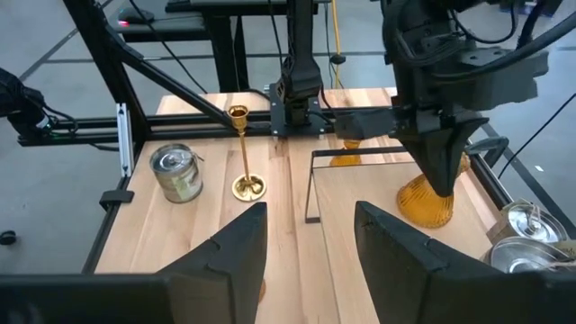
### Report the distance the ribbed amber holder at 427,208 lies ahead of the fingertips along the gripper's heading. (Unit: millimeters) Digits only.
232

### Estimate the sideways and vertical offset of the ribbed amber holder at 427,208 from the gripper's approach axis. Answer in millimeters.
170 to the right, 129 down

